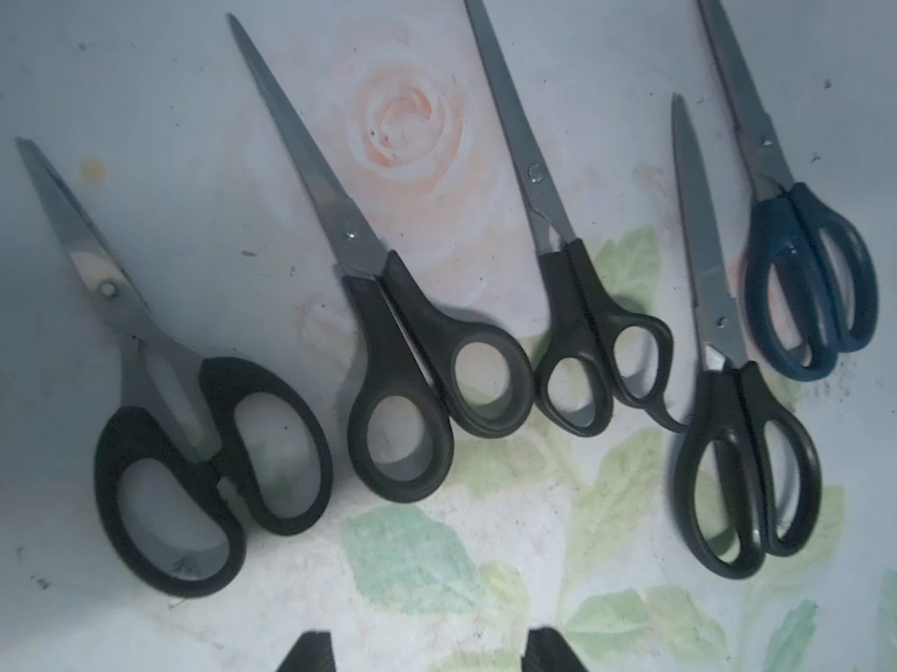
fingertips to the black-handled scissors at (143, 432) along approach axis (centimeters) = 4
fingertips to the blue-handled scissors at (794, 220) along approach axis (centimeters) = 12
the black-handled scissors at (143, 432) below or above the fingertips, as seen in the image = above
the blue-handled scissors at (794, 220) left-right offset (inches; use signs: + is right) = 6
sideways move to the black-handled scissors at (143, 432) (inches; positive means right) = -3
